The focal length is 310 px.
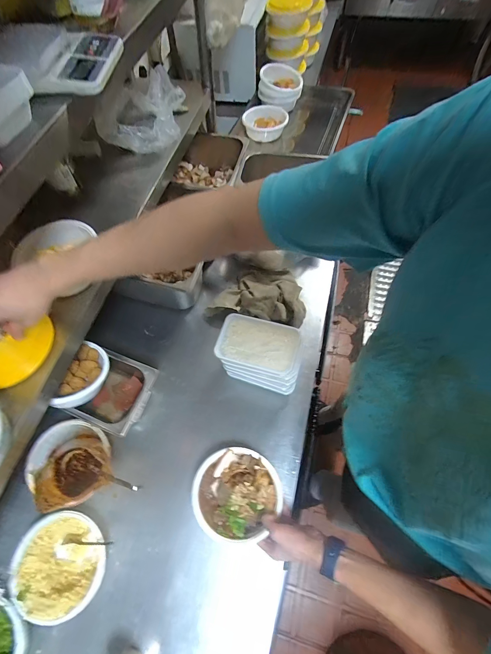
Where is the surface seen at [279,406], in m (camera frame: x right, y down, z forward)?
(0.077, 0.193, 0.720)

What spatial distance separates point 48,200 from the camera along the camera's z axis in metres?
0.681

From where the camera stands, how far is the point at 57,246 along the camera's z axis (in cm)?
58.8

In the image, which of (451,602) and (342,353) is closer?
(451,602)

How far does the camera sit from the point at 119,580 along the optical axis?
1.774 ft

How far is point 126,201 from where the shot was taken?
0.772 m

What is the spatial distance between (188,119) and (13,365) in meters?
0.878

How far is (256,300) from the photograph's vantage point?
81.1 cm

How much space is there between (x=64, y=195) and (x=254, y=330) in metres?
0.543

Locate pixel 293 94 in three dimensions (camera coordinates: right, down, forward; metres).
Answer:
(0.172, -0.867, 1.239)

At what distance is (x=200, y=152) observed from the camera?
1031mm

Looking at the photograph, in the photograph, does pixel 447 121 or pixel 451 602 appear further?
pixel 451 602

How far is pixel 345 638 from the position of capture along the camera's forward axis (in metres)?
1.071

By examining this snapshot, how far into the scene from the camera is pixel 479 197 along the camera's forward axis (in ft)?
0.670

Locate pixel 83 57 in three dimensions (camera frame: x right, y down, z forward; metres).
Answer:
(-0.250, -0.407, 0.479)

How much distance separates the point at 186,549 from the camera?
57.7cm

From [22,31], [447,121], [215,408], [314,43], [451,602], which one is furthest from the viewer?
[314,43]

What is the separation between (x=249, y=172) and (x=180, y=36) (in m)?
0.624

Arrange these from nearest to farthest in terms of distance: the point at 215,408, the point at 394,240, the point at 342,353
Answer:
the point at 394,240
the point at 215,408
the point at 342,353

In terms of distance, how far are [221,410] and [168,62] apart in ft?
4.132

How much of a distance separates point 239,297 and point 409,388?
0.539 meters

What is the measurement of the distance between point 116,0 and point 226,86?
78.4cm
